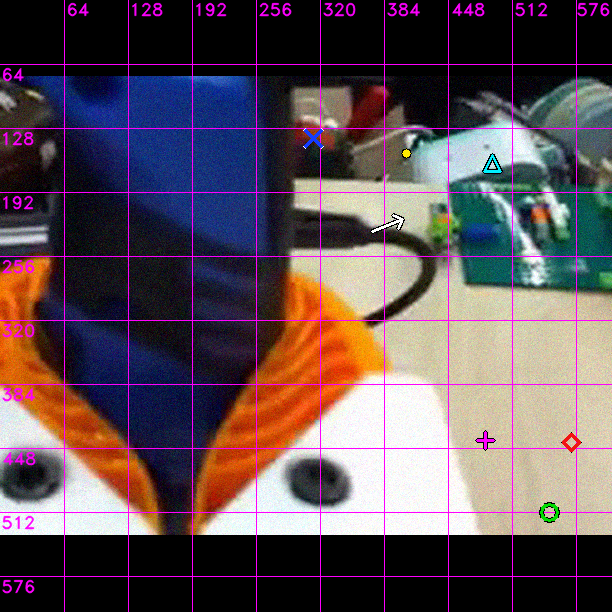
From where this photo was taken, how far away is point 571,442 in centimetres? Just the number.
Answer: 64.2
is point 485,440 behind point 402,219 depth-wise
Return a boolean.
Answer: False
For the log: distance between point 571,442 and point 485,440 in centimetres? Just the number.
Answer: 5.5
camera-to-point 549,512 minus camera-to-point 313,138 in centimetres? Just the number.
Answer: -48.9
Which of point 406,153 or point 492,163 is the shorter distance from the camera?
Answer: point 492,163
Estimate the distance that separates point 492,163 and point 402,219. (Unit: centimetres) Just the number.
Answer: 16.2
